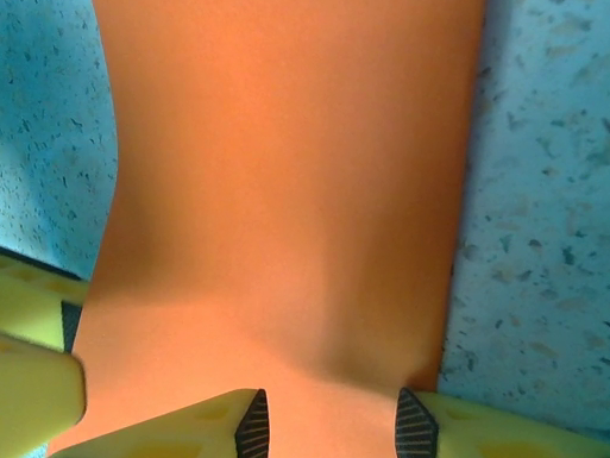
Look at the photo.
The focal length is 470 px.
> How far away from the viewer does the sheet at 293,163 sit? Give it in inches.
Approximately 4 inches
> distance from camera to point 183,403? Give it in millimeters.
Approximately 137 millimeters
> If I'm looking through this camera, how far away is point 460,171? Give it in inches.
Approximately 3 inches
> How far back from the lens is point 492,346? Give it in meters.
Approximately 0.08 meters
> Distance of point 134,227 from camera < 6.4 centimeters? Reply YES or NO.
NO
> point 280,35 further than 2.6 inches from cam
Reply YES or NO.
YES
